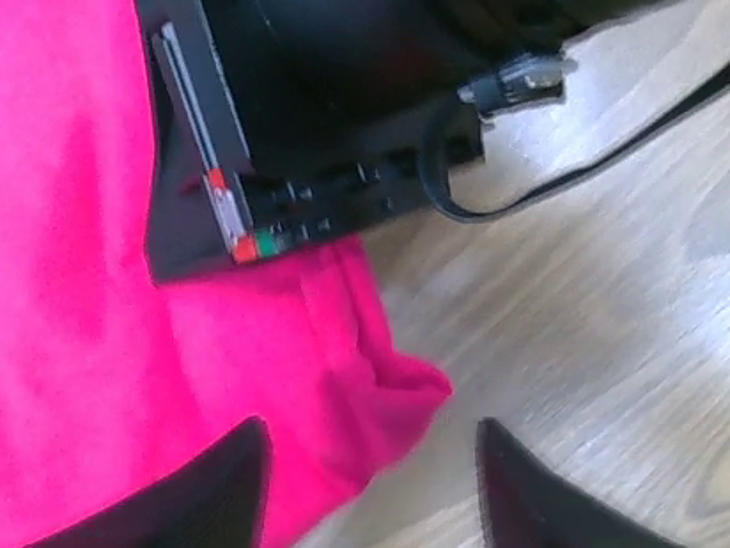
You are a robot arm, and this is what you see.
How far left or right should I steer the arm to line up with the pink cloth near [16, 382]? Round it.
12 cm to the left
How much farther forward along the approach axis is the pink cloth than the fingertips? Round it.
6 cm
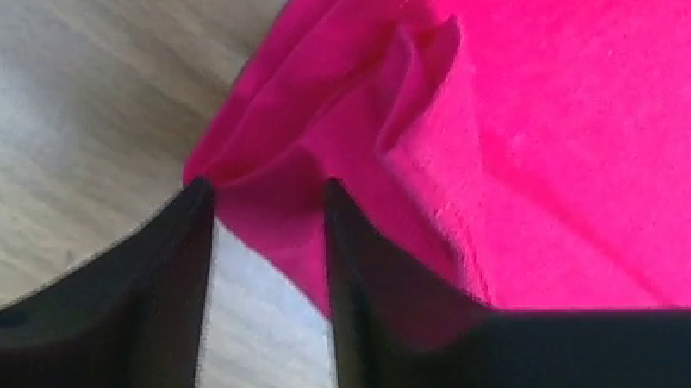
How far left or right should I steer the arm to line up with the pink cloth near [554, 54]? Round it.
7 cm to the right
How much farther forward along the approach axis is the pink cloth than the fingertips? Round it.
4 cm
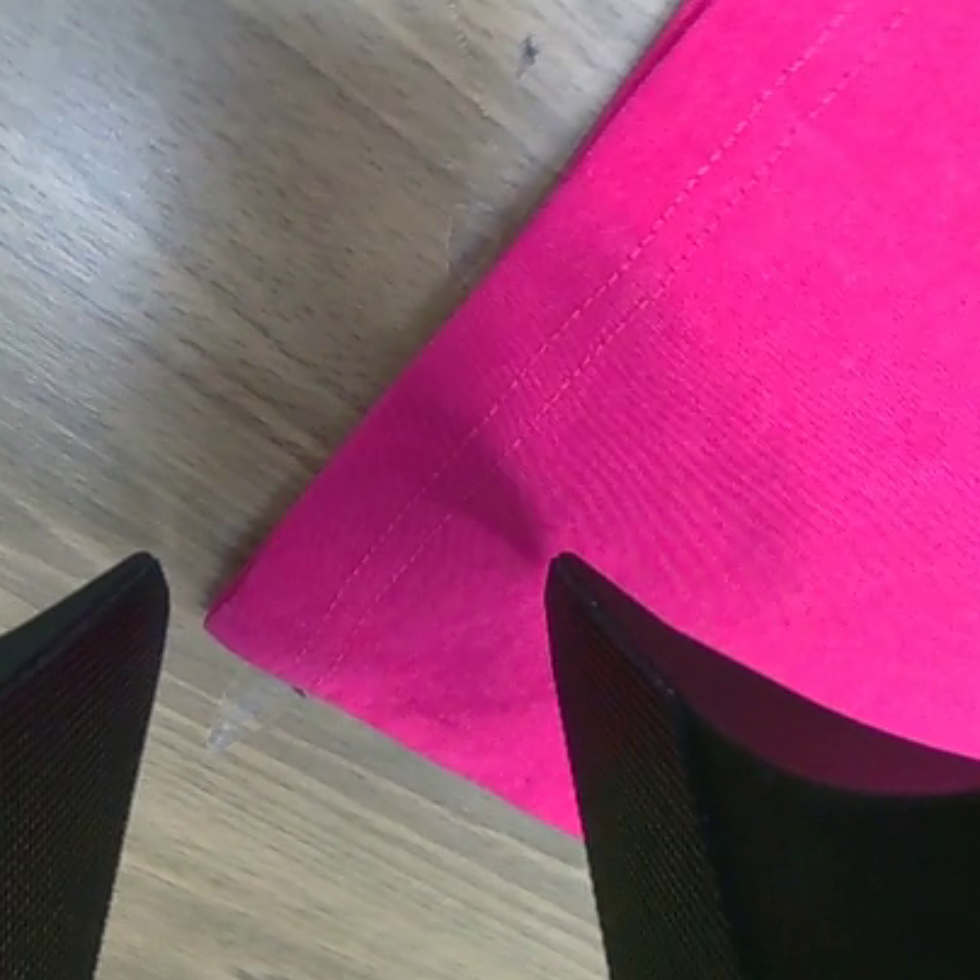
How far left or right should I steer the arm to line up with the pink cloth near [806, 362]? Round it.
7 cm to the right
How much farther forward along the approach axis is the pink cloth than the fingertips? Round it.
2 cm
